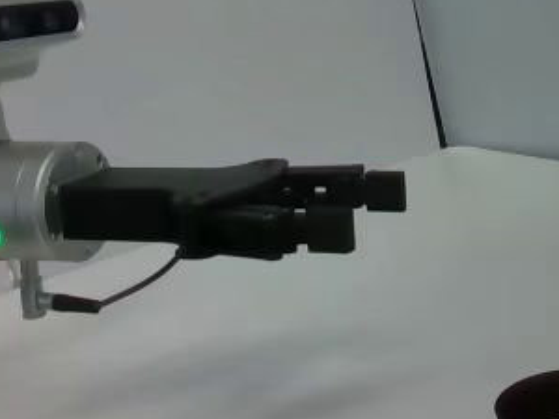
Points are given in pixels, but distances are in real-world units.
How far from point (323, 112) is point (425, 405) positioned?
1.616 ft

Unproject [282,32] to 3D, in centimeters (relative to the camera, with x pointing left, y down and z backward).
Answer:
(-0.2, -15.4, -97.5)

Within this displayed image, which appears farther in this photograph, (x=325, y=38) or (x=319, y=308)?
(x=325, y=38)

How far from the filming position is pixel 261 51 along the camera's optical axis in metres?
0.971

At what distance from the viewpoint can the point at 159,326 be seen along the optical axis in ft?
2.468

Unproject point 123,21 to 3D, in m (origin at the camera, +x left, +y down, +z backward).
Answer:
(0.126, -0.153, -0.923)

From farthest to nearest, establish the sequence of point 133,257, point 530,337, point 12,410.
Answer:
point 133,257 > point 12,410 > point 530,337

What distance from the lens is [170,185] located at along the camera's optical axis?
1.702ft

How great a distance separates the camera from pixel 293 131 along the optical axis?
99.6 cm

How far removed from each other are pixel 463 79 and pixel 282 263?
29.1 centimetres

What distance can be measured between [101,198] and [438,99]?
0.584 metres

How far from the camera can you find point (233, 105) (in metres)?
0.971

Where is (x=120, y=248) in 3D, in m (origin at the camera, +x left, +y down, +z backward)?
(0.133, 0.032, -0.969)

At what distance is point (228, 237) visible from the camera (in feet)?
1.663

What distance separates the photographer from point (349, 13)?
99.5 cm

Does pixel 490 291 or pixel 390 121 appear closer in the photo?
pixel 490 291

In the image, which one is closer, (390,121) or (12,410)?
(12,410)

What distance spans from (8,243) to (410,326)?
0.758ft

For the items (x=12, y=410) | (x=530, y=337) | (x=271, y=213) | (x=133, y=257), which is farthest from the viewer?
(x=133, y=257)

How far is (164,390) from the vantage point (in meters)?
0.643

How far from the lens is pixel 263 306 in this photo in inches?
29.16

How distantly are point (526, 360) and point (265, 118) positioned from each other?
18.29 inches

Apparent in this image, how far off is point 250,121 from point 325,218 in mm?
479
